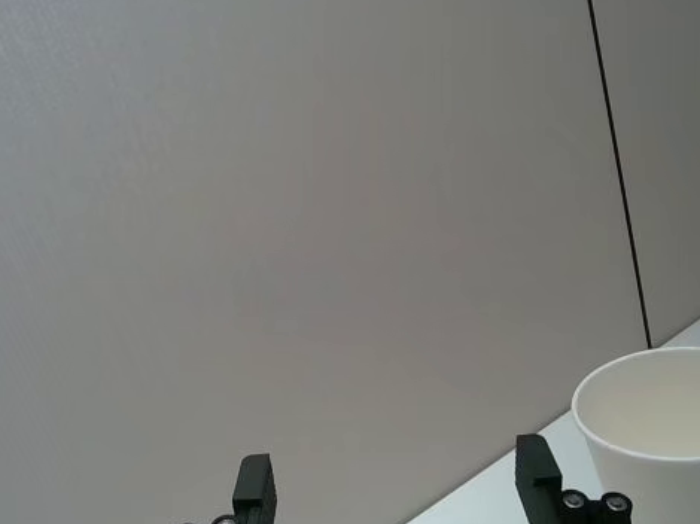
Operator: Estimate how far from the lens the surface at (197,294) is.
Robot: approximately 0.313 m
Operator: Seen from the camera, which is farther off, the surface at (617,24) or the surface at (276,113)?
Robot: the surface at (617,24)
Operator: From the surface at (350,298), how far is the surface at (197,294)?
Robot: approximately 0.091 m
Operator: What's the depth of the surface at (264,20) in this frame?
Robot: approximately 0.312 m
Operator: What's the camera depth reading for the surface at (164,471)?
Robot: approximately 0.317 m
